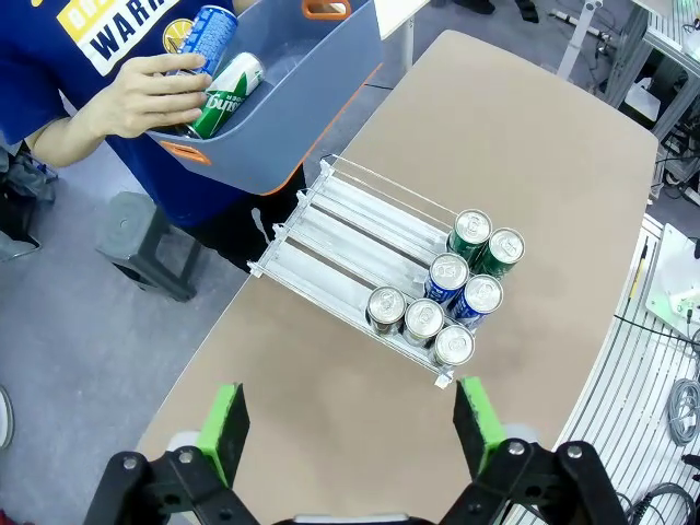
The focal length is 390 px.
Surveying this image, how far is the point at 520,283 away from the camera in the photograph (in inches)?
24.90

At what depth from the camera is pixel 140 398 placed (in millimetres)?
1538

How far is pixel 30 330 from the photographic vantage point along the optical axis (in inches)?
66.19

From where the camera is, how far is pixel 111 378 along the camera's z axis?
157.5 centimetres

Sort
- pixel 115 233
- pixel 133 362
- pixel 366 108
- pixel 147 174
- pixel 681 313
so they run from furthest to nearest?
pixel 366 108 > pixel 133 362 > pixel 115 233 > pixel 681 313 > pixel 147 174

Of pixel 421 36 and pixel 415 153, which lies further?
pixel 421 36

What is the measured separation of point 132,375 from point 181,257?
1.954 ft

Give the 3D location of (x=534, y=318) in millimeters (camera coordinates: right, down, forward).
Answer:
(296, 66, 613)

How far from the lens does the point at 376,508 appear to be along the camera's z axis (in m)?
0.547

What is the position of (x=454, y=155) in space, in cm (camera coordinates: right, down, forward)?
(18.4, -23.4, 70.9)

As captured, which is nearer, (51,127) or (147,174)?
(51,127)

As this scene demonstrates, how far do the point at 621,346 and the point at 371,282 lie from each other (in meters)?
0.571

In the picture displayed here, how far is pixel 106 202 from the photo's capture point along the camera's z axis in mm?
1855

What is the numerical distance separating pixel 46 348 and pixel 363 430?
78.92 inches

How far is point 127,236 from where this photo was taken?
50.18 inches

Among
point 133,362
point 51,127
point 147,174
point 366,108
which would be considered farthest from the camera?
point 366,108

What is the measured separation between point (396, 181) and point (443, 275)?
26.9 cm

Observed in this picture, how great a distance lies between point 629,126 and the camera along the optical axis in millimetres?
711

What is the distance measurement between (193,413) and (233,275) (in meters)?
1.116

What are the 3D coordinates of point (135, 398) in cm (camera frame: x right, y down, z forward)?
(-101.2, 54.3, 154.1)

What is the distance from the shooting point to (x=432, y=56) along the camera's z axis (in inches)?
31.18

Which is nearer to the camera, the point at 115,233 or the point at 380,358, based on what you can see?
the point at 380,358

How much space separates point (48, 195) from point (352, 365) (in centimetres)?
234.9
